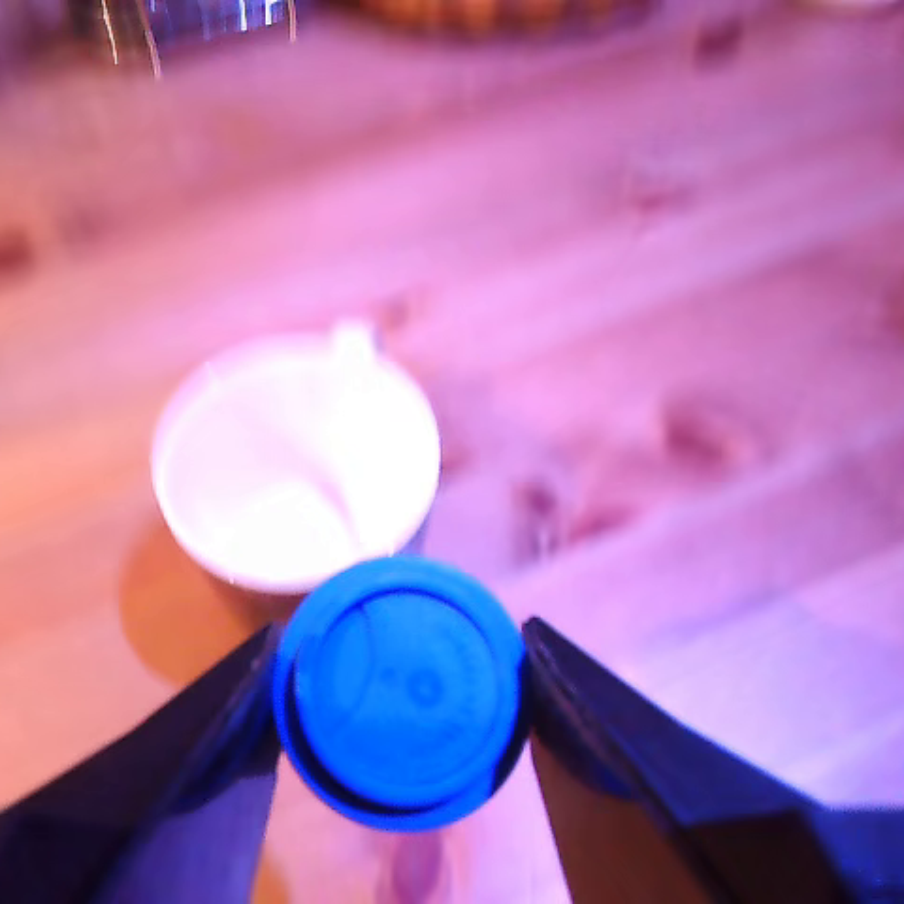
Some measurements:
Q1. What's the depth of the blue coffee capsule in this frame?
[A] 110 mm
[B] 196 mm
A1. A

Q2. how wide the blue coffee capsule is?
[A] 33 mm
[B] 102 mm
[C] 58 mm
A2. A

